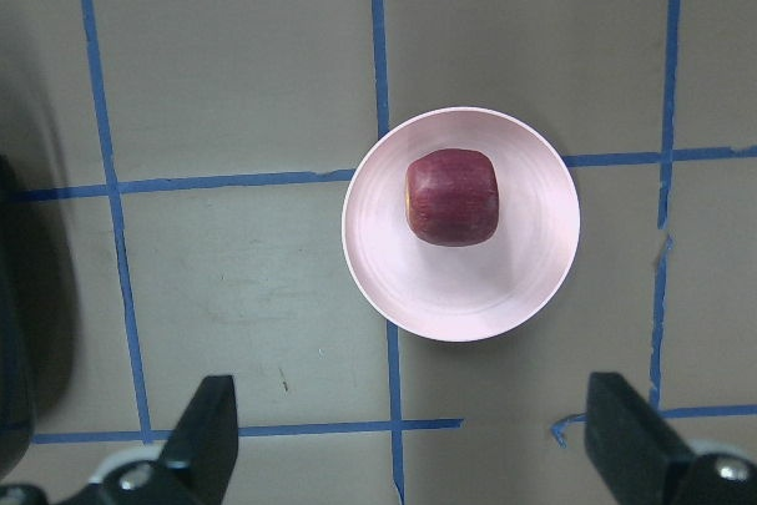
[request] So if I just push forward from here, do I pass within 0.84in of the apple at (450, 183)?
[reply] No
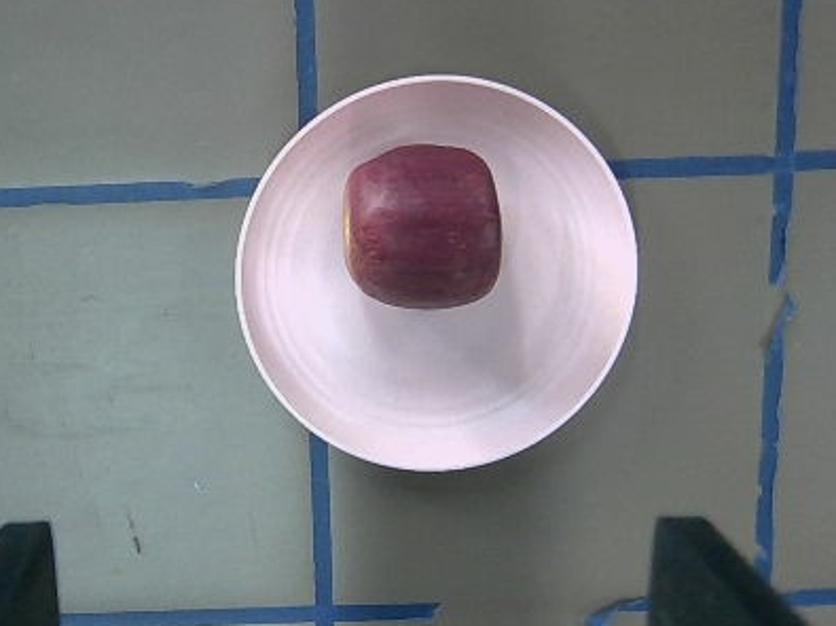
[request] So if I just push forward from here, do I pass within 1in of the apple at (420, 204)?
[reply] No
